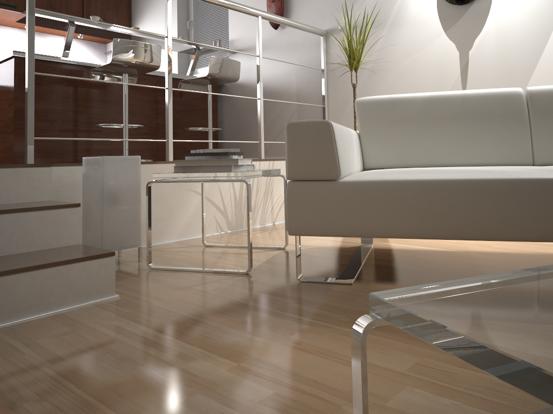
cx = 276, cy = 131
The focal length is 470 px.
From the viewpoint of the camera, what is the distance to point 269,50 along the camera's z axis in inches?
169

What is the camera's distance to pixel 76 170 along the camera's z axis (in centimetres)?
226

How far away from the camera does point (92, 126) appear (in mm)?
3671

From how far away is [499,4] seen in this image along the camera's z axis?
2972 millimetres

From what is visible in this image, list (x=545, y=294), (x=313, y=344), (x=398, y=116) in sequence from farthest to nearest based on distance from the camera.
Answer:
(x=398, y=116), (x=313, y=344), (x=545, y=294)

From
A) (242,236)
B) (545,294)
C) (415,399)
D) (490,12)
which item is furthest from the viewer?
(490,12)

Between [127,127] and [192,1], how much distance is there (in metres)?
2.36

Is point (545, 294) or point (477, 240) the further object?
point (477, 240)

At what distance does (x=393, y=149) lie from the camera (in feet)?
6.88

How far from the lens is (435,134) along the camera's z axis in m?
2.06

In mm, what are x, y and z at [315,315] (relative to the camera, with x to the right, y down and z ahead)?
(110, 525, 1346)

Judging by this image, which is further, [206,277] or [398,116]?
[398,116]

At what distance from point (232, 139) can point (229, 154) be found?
2.59m

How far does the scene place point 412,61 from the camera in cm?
336

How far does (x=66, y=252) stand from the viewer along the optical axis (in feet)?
5.21

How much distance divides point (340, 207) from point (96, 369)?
84 centimetres

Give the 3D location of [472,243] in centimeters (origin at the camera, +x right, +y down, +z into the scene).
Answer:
(99, 57, 239)

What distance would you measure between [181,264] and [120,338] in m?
0.84

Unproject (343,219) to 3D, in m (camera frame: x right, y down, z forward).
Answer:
(0.22, 0.29, 1.54)

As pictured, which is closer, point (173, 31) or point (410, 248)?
point (410, 248)

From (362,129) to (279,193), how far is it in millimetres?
1299

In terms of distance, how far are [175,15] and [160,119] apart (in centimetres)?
165

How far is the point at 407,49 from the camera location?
3.39 meters
